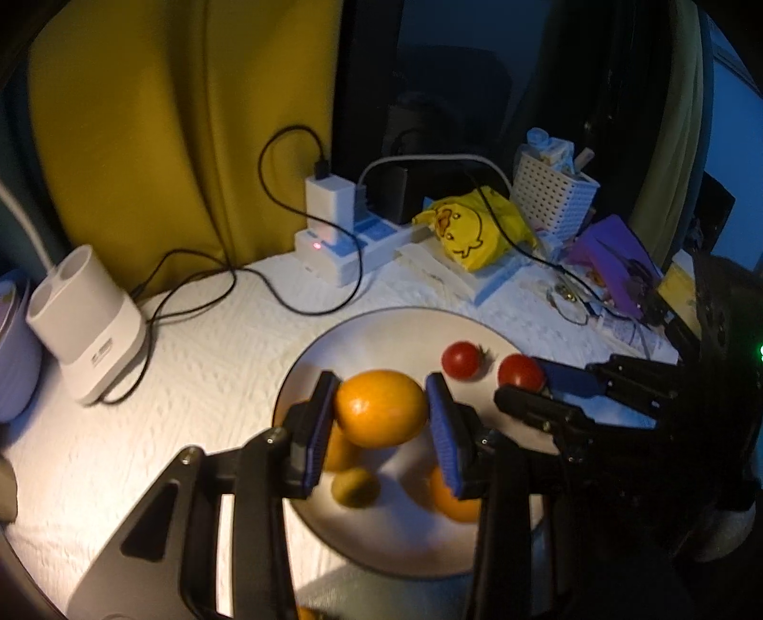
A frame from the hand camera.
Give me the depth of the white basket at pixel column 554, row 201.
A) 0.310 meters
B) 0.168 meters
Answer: A)
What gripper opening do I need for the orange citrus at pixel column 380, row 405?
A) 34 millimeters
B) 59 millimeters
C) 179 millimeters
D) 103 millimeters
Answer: A)
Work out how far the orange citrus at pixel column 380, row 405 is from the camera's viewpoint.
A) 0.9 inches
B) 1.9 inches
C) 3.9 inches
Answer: C)
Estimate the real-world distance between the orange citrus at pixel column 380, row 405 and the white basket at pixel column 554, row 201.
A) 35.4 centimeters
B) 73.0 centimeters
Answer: A)
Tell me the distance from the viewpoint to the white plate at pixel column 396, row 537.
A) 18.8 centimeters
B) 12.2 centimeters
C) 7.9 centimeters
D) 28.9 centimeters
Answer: B)
